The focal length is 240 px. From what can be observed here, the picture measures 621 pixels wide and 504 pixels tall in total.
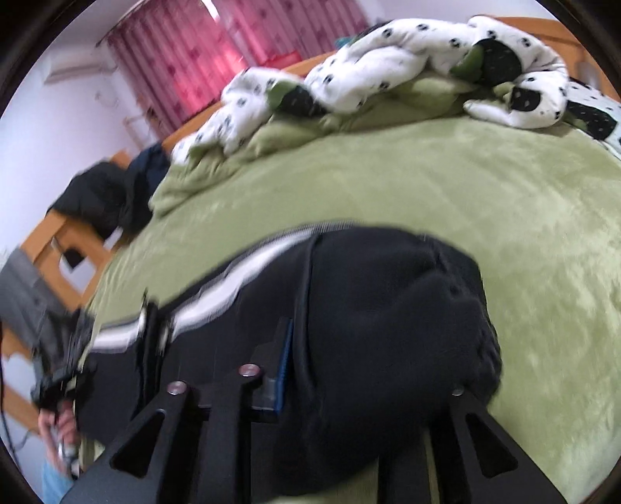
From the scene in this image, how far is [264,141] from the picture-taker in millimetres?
627

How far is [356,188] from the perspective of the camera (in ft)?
1.166

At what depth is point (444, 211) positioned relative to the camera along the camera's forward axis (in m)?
0.249

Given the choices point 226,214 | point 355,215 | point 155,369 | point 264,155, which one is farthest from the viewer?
point 264,155

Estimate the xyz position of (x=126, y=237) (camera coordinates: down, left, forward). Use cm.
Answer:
(-12.5, 88.2, 85.9)

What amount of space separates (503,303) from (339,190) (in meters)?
0.291

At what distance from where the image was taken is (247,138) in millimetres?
640

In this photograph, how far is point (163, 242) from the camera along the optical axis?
0.579m

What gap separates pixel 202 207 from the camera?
2.000 feet

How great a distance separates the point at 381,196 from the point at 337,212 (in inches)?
2.62

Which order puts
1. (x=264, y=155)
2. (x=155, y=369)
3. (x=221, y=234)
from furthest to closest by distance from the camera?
(x=264, y=155), (x=221, y=234), (x=155, y=369)

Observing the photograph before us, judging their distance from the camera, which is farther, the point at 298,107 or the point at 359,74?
the point at 298,107

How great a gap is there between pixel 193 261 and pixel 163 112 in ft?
7.887

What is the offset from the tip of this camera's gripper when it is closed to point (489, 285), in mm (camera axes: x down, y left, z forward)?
(-18, -150, 37)

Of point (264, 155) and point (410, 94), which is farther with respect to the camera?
point (264, 155)

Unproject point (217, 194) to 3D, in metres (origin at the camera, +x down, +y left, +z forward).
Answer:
(-0.200, 0.283, 0.632)

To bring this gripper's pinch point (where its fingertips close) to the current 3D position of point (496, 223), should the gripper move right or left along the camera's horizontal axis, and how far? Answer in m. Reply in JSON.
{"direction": "right", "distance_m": 0.196}

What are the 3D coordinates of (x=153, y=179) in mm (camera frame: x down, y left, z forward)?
(-386, 743, 867)

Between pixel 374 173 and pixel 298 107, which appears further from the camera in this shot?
pixel 298 107

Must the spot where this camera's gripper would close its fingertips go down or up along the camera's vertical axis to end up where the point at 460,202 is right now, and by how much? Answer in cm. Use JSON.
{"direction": "up", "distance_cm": 11.1}

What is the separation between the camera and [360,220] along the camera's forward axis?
0.298 meters

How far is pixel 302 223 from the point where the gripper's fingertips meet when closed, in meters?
0.233

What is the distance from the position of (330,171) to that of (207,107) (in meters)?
2.166

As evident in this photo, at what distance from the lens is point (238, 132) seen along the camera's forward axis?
613 mm

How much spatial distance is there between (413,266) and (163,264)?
527 millimetres

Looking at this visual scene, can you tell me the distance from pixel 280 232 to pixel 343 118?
0.409 metres

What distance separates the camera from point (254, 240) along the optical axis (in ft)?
1.188
